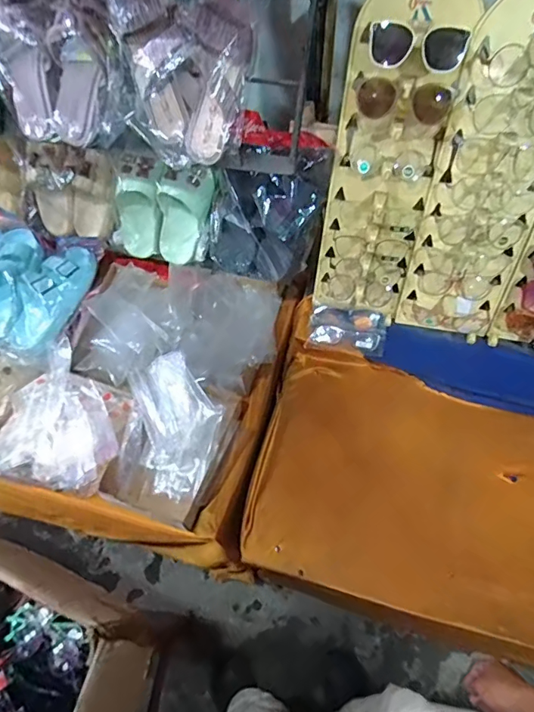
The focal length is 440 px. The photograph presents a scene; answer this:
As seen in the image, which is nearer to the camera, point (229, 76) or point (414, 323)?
point (229, 76)

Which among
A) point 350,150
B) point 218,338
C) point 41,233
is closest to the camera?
point 350,150

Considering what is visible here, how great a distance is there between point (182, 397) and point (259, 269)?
0.289 meters

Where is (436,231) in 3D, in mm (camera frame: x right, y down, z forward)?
(284, -208, 734)

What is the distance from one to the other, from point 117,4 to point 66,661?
0.930m

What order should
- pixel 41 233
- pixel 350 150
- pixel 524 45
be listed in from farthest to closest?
pixel 41 233 → pixel 350 150 → pixel 524 45

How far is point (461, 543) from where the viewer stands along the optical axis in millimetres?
761

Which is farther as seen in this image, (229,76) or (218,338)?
(218,338)

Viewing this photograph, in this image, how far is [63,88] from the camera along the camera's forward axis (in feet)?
2.215

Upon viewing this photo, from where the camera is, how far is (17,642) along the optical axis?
2.306 ft

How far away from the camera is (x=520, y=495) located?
2.490 feet

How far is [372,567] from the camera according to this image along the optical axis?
2.630ft

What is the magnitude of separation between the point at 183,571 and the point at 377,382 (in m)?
0.875

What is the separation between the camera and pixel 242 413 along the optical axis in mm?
802

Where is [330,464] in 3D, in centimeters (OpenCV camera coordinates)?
(12.0, 20.7, 83.8)

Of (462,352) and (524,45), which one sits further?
(462,352)

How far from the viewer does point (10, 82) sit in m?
0.680

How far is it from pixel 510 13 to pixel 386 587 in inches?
34.71

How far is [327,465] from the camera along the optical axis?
83.8cm

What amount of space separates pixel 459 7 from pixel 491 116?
141 millimetres

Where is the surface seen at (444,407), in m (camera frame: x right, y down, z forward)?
(0.334, 0.096, 0.827)

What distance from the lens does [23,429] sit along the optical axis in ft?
2.575

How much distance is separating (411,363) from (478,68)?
19.09 inches
